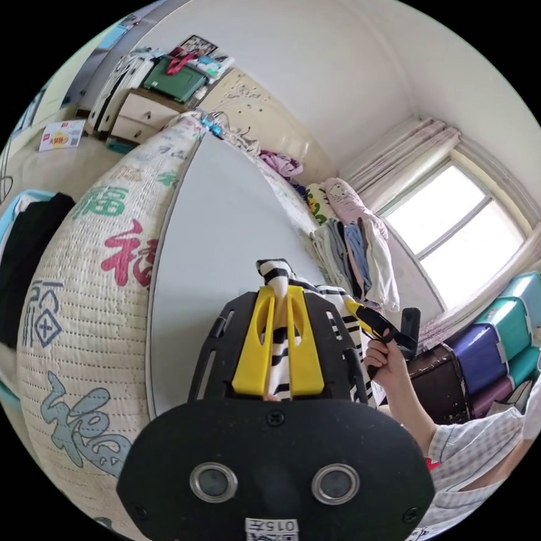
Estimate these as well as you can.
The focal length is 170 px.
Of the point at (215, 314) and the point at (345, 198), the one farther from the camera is the point at (345, 198).
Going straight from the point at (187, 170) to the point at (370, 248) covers 35.9 inches.
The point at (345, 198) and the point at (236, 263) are 75.7 inches apart.
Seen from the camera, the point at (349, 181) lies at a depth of 101.0 inches.
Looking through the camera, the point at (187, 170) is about 19.2 inches away.
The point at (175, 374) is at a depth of 6.3 inches.
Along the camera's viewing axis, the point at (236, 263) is 14.9 inches out.
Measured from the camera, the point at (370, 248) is 32.8 inches away.
